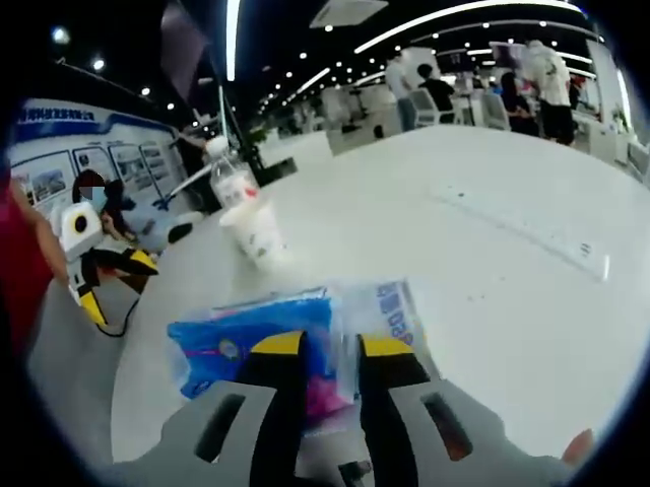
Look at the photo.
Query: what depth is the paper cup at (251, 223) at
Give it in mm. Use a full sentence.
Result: The depth of the paper cup at (251, 223) is 215 millimetres.
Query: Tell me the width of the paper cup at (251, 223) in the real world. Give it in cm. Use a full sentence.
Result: The breadth of the paper cup at (251, 223) is about 4.9 centimetres.
